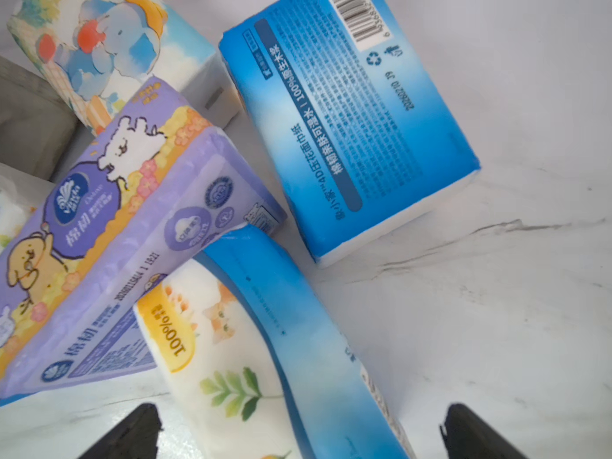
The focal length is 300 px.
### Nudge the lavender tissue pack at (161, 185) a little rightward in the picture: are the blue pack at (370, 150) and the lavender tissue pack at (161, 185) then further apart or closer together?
Closer together.

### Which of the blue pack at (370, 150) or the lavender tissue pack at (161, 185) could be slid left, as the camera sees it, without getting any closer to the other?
The lavender tissue pack.

